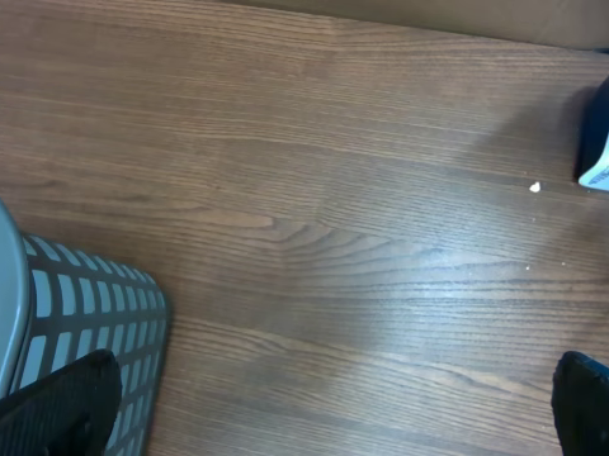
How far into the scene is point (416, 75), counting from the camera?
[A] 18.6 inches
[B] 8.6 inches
A
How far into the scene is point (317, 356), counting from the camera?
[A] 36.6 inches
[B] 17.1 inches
B
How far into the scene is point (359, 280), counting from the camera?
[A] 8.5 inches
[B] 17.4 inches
B
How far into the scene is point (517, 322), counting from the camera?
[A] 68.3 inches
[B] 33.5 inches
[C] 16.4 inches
C
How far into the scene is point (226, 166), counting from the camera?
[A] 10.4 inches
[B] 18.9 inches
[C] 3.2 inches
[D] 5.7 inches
B
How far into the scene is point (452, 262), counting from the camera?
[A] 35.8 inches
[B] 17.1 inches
B
